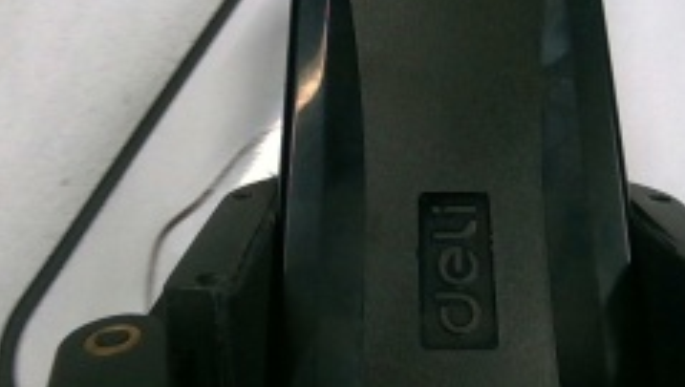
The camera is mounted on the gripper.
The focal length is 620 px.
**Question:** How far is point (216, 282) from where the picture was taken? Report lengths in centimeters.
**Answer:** Approx. 6.8 centimeters.

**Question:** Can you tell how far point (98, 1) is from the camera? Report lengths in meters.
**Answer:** Approx. 0.140 meters.

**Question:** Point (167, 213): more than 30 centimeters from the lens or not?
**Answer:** No.

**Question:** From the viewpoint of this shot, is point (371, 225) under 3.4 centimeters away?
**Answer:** No.

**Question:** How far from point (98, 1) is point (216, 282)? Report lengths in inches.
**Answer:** Approx. 3.8 inches.

